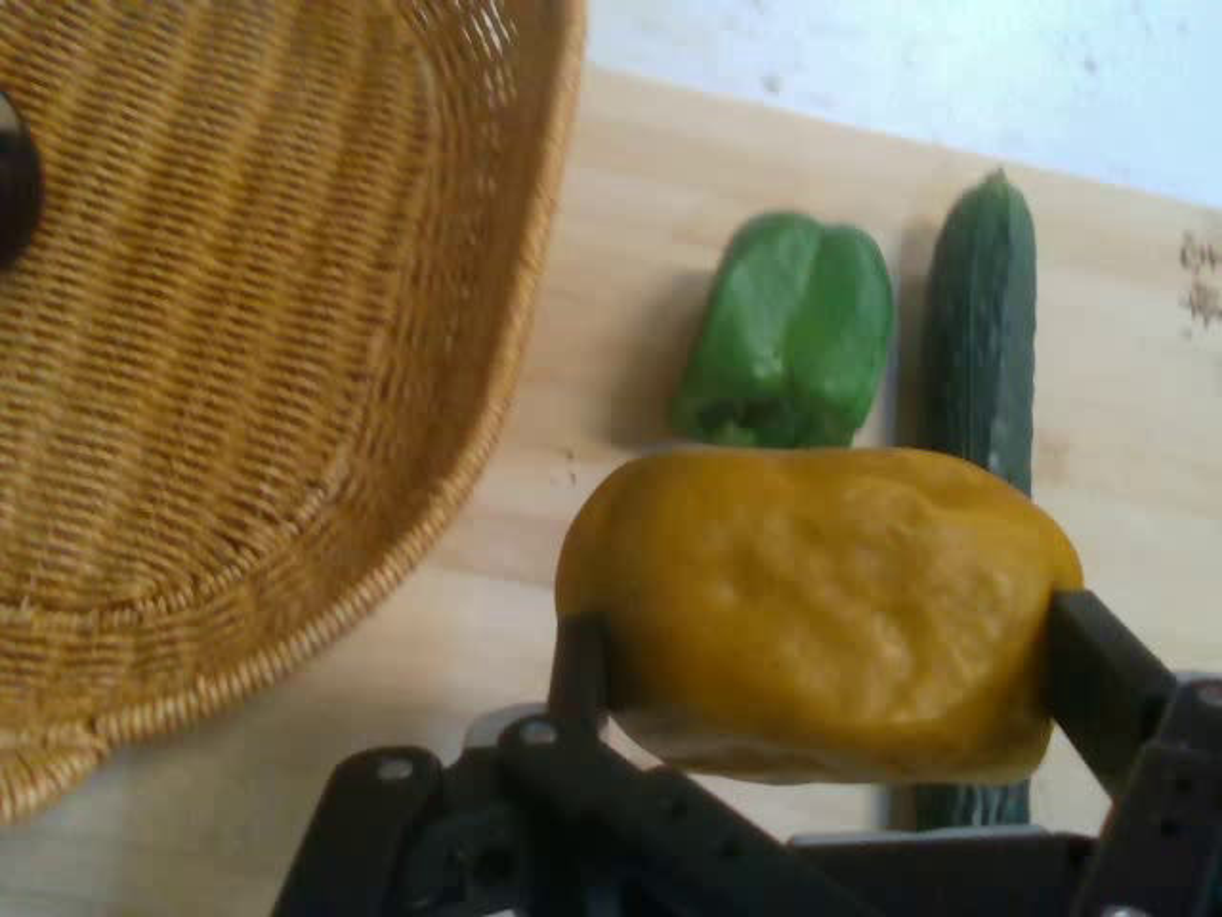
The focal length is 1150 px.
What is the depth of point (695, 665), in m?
0.164
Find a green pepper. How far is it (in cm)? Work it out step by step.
Position in the image: (787, 362)
Edge pixels: (706, 309), (881, 370)
Span in pixels = sqrt((881 - 706)^2 + (370 - 309)^2) = 185 px
Real span: about 6.0 cm
Depth = focal length * real span / span in pixels = 1150 * 6.0 / 185 = 37.3 cm
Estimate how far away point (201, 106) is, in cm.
41.5
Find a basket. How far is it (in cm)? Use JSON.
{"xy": [264, 304], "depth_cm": 39.2}
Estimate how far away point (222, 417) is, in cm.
37.7
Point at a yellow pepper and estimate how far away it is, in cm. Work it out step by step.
Position in the image: (821, 612)
Edge pixels: (602, 616), (1045, 616)
Span in pixels = 1045 - 602 = 443 px
Real span: about 6.4 cm
Depth = focal length * real span / span in pixels = 1150 * 6.4 / 443 = 16.6 cm
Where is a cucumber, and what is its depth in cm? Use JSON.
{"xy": [982, 277], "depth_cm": 40.9}
